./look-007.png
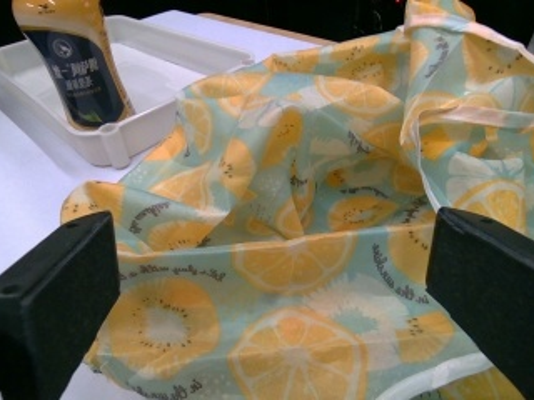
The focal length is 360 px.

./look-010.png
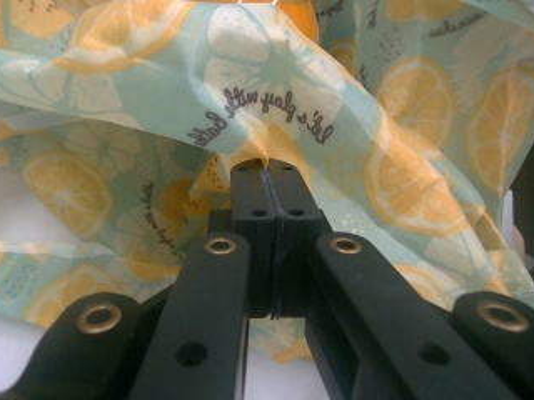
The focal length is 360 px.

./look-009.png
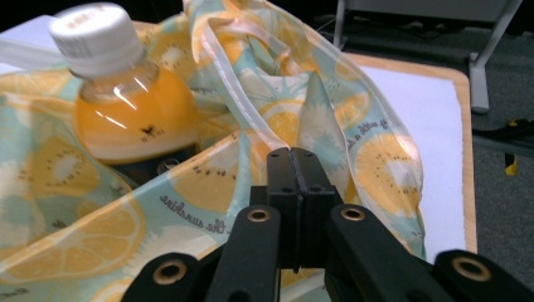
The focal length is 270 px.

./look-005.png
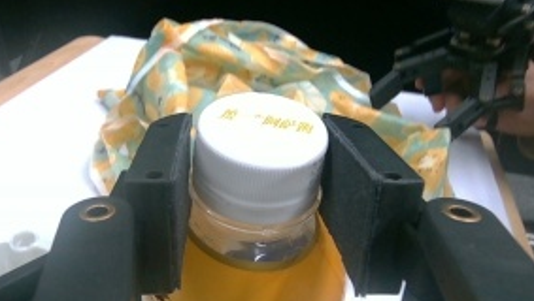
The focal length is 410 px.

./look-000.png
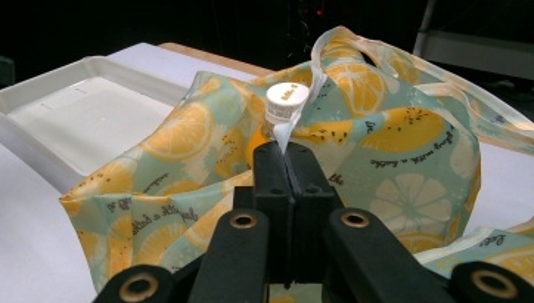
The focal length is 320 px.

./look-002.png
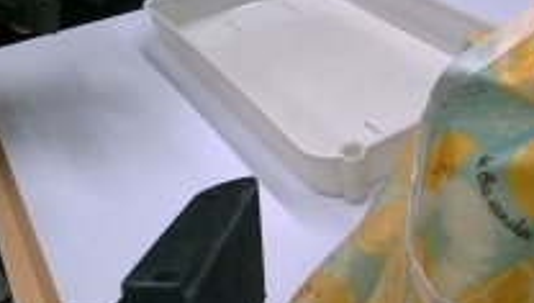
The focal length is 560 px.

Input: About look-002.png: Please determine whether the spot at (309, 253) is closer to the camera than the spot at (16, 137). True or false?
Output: true
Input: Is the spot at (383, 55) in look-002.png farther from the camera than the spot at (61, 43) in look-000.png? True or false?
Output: false
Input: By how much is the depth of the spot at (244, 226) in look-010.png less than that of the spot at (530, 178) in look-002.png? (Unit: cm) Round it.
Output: 7 cm
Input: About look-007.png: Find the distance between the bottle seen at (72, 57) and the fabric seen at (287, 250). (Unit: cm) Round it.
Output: 23 cm
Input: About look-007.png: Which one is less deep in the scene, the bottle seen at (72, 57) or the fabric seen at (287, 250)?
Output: the fabric
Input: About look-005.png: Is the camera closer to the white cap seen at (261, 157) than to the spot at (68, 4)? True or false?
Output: true
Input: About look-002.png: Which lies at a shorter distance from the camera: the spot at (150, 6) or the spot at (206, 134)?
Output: the spot at (206, 134)
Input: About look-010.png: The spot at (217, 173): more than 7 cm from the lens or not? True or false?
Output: true
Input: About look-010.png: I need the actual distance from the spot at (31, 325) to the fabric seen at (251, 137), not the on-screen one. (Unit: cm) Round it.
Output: 14 cm
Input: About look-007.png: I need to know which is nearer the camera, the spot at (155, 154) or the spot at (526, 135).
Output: the spot at (526, 135)
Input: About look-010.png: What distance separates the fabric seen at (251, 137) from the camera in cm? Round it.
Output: 11 cm
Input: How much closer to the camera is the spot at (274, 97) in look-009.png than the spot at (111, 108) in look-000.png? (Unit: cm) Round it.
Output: 34 cm
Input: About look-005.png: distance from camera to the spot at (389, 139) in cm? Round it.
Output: 35 cm
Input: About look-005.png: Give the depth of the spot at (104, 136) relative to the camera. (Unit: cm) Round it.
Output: 34 cm
